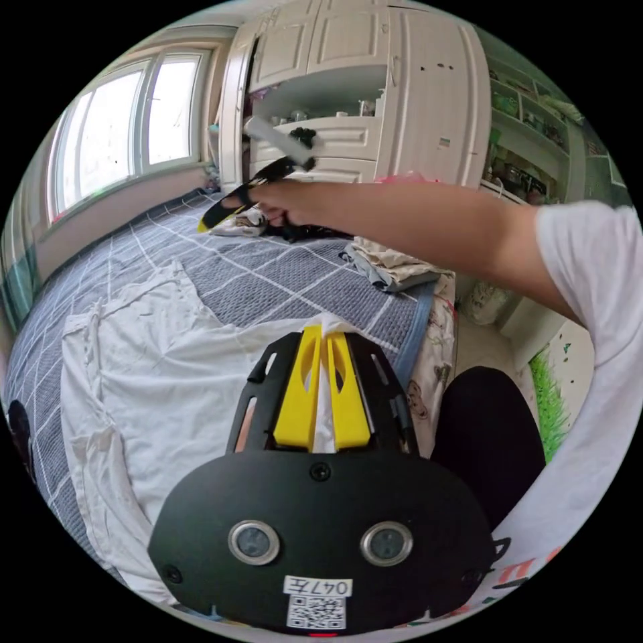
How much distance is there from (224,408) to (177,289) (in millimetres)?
392

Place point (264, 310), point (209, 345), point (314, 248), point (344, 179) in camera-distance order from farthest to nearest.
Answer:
point (344, 179)
point (314, 248)
point (264, 310)
point (209, 345)

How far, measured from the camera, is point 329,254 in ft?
1.971

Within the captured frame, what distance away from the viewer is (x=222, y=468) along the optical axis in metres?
0.043

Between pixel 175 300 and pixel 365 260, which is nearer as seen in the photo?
pixel 175 300

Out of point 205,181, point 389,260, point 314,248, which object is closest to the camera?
point 389,260

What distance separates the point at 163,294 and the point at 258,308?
305 millimetres

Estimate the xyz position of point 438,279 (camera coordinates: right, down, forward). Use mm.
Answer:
(392, -157, 560)

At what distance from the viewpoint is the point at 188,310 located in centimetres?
36.4

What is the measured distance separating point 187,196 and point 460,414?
2410mm

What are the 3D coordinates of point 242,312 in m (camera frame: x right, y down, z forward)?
(-0.171, -0.028, 0.372)

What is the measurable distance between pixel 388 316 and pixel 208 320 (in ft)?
1.262

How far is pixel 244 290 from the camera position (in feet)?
1.399

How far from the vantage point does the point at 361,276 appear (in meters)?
0.516

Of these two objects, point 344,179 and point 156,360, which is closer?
point 156,360

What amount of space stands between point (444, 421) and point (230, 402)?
1.063ft

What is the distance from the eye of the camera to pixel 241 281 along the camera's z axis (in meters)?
0.452

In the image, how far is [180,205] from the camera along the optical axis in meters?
1.277

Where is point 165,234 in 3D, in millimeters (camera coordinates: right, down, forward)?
(-901, -521, 761)

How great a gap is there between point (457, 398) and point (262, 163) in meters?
1.732

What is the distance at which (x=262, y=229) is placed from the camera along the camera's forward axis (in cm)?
70.8

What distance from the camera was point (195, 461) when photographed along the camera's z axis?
0.157 metres

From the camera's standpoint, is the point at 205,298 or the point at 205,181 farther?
the point at 205,181
